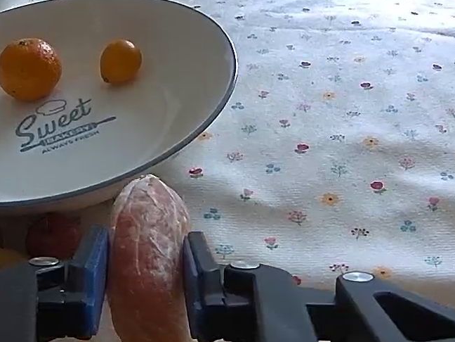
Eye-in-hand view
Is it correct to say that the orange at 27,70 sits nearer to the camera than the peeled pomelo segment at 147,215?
No

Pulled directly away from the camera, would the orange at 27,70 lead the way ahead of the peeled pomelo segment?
Yes

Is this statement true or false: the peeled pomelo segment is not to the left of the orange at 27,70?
True

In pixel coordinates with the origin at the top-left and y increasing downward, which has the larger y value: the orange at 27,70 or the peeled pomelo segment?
The peeled pomelo segment

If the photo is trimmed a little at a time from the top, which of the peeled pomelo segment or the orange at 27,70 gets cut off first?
The orange

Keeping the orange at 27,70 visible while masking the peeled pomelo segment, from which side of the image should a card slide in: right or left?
Right

